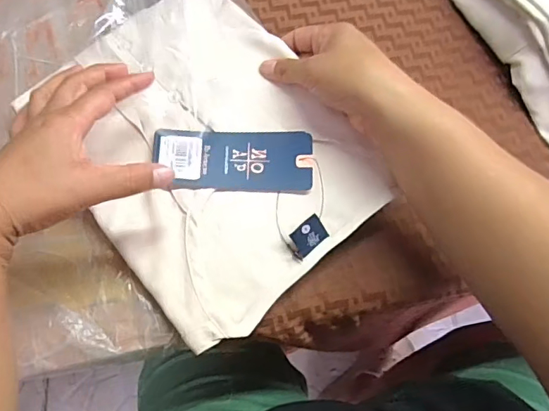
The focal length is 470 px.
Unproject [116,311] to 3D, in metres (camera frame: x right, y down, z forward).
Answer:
(-0.119, 0.080, 0.348)

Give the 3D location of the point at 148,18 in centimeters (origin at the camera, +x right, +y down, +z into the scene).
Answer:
(-10.5, -15.6, 38.3)

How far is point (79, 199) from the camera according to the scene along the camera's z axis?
0.262 meters

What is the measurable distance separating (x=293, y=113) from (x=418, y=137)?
0.102 meters

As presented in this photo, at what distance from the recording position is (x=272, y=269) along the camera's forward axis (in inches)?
13.69

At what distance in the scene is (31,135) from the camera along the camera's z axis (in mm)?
266

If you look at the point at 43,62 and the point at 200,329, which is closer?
the point at 200,329

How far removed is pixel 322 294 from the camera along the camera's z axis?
367 millimetres

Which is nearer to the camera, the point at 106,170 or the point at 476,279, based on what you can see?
the point at 106,170

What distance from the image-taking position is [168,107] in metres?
0.372

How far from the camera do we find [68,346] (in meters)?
0.333

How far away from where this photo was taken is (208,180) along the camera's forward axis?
0.358 metres

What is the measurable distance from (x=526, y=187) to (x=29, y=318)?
1.130 feet

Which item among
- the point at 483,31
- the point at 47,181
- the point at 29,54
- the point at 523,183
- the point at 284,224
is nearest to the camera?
the point at 47,181

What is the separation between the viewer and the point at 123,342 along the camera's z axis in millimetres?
339

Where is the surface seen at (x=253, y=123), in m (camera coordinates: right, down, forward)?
(-0.018, -0.065, 0.373)

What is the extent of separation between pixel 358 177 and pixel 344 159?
17 mm

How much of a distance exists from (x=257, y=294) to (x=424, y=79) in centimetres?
26.8

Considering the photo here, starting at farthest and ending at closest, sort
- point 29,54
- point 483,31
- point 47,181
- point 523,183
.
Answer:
1. point 483,31
2. point 29,54
3. point 523,183
4. point 47,181

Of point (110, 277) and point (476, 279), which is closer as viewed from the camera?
point (476, 279)

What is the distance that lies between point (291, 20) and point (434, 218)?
252 mm

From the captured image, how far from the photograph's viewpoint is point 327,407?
422 millimetres

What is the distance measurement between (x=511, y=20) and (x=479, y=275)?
10.31 inches
